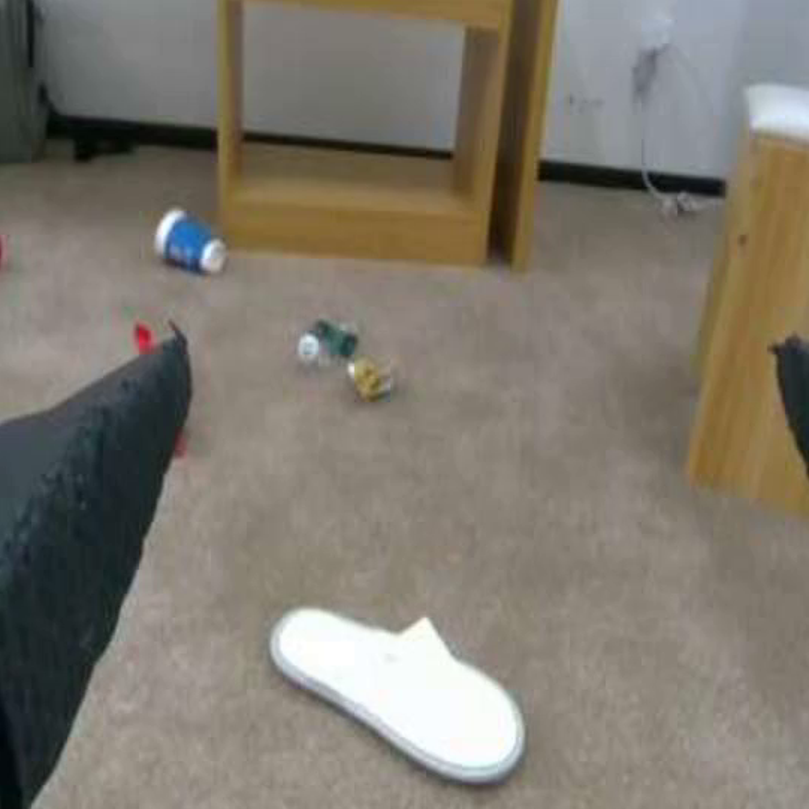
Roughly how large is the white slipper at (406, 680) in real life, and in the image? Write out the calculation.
Real size: about 25.5 cm
Endpoints: (298, 610), (520, 754)
Apparent size = sqrt((520 - 298)^2 + (754 - 610)^2) = 265 px
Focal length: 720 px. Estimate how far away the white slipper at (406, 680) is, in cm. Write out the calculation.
Distance from the camera = focal length * real size / apparent size = 720 * 25.5 / 265 = 69.3 cm
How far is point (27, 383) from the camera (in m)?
1.068
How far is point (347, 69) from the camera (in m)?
2.031
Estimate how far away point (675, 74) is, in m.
2.161
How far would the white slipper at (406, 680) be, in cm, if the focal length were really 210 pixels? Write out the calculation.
Distance from the camera = focal length * real size / apparent size = 210 * 25.5 / 265 = 20.2 cm
